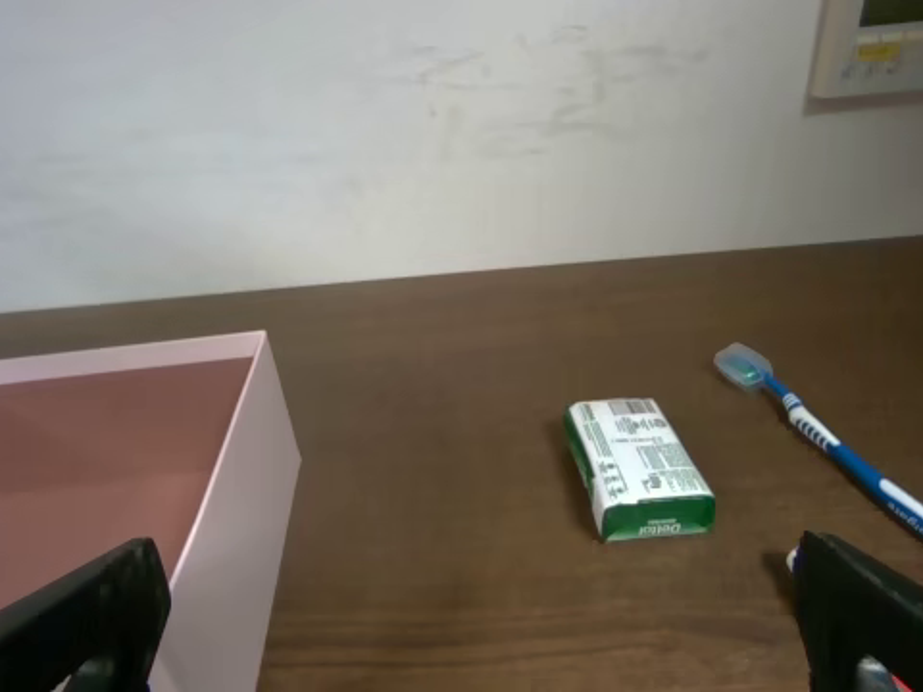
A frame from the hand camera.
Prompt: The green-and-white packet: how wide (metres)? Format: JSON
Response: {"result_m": 0.057}

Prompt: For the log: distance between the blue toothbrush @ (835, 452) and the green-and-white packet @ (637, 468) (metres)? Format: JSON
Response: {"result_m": 0.121}

